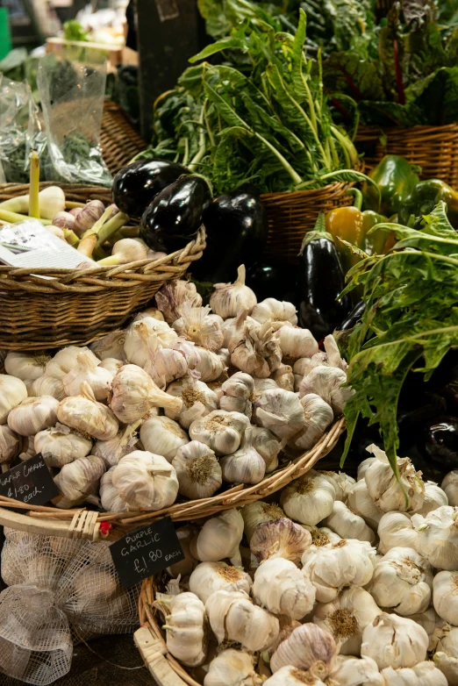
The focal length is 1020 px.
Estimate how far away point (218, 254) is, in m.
1.32
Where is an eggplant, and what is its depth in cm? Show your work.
Location: (320, 283)
Edge pixels: (318, 216), (323, 338)
Size in pixels = sqrt((323 - 318)^2 + (338 - 216)^2) = 122 px
Physical size ≈ 15.3 cm
Distance from the camera = focal length * physical size / size in pixels = 1020 * 15.3 / 122 = 127.9 cm
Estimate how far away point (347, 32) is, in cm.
168.7
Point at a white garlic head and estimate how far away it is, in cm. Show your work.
Location: (339, 567)
Edge pixels: (309, 576), (375, 553)
Size in pixels = sqrt((375 - 309)^2 + (576 - 553)^2) = 70 px
Physical size ≈ 6.6 cm
Distance from the camera = focal length * physical size / size in pixels = 1020 * 6.6 / 70 = 96.2 cm
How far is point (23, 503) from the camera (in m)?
1.00
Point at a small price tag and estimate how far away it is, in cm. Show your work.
Location: (146, 552)
Edge pixels: (116, 570), (175, 532)
Size in pixels = sqrt((175 - 116)^2 + (570 - 532)^2) = 70 px
Physical size ≈ 6.8 cm
Distance from the camera = focal length * physical size / size in pixels = 1020 * 6.8 / 70 = 99.1 cm
